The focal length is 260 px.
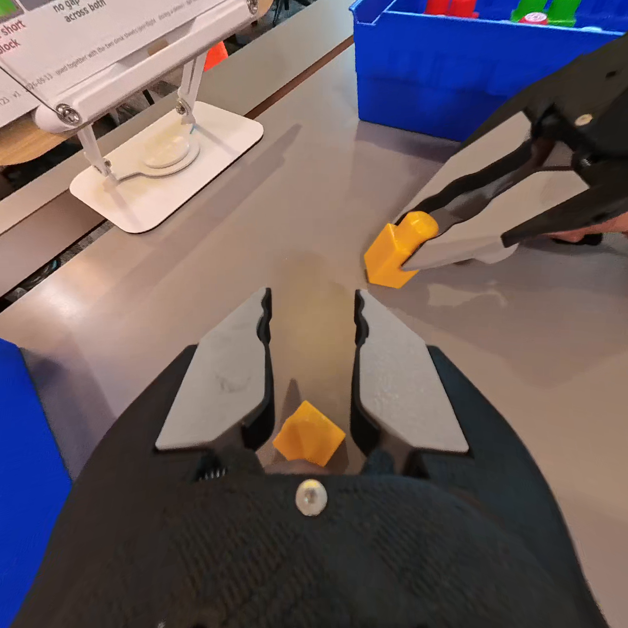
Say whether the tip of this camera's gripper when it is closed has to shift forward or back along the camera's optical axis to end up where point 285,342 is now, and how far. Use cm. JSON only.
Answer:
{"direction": "forward", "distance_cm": 6.9}

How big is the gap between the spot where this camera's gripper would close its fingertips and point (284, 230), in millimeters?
147

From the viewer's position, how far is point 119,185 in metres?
0.329

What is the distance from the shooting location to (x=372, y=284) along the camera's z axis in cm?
23.8

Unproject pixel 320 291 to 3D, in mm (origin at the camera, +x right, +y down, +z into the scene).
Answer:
(6, -20, 240)

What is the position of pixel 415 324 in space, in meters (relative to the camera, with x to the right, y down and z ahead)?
(0.084, 0.009, 0.217)

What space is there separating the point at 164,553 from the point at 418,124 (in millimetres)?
406

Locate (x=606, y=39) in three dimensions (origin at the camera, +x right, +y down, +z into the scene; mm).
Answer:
(213, -200, 192)

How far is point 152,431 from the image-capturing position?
6.5 centimetres

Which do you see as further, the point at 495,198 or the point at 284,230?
the point at 284,230

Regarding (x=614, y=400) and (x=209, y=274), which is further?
(x=209, y=274)

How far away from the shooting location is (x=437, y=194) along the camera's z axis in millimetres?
186

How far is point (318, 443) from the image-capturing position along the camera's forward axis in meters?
0.156

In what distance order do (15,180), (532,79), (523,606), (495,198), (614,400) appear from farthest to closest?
(15,180), (532,79), (614,400), (495,198), (523,606)

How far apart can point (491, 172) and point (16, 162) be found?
0.320 m

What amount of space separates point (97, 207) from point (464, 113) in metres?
0.429

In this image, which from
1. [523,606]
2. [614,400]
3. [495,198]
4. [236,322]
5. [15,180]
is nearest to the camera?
[523,606]

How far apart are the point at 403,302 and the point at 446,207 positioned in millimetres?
124

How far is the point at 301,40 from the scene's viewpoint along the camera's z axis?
0.463 metres

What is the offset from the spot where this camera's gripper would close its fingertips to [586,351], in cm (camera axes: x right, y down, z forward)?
(20.2, 4.3, 4.2)

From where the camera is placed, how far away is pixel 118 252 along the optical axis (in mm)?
284

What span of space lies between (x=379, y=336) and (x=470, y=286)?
17.4 centimetres

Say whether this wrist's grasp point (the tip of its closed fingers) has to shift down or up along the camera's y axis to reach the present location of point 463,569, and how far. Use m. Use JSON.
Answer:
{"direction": "down", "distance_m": 0.055}

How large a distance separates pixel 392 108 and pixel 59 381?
0.442 meters

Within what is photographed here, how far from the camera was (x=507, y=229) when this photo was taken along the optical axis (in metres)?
0.151

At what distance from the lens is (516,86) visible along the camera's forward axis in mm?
241

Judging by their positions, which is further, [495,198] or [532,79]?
[532,79]
